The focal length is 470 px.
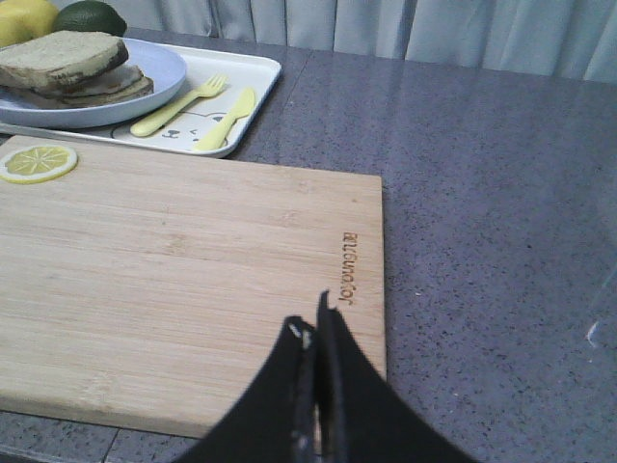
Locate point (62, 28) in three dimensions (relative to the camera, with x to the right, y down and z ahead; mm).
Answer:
(-302, -239, 596)

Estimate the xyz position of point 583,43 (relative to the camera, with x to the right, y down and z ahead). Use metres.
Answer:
(0.382, -0.242, 0.656)

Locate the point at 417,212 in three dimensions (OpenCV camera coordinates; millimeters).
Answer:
(94, -6, 398)

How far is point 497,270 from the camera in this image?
34.5 centimetres

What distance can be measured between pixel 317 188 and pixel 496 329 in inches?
6.64

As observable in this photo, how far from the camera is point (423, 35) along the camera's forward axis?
682mm

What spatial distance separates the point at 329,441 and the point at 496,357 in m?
0.235

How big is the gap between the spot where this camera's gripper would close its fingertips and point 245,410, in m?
0.044

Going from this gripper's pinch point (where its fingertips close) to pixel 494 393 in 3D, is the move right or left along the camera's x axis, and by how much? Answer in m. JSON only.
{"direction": "right", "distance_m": 0.101}

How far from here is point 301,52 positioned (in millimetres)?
703

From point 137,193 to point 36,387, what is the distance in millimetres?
167

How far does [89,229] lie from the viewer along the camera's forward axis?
12.98 inches

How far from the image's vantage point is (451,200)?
416 millimetres

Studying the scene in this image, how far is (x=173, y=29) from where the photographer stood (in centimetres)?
74.3

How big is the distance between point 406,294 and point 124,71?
0.370 meters

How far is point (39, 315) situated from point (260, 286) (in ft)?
0.410

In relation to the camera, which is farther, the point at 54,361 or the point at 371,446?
the point at 54,361

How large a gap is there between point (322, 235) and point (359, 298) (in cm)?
6.2

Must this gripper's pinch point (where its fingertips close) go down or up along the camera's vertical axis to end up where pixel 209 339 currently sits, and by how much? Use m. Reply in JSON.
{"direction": "down", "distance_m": 0.033}

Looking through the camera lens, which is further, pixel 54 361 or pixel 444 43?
pixel 444 43

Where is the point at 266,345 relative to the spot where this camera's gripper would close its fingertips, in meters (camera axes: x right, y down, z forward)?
(-0.024, 0.037, 0.144)

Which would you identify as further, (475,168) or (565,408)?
(475,168)

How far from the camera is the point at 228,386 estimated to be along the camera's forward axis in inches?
9.48

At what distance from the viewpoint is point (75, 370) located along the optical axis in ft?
0.796

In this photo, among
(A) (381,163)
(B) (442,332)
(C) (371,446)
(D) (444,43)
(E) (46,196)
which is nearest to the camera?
(C) (371,446)

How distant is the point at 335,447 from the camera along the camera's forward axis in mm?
65

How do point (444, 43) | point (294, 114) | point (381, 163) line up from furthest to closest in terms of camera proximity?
1. point (444, 43)
2. point (294, 114)
3. point (381, 163)
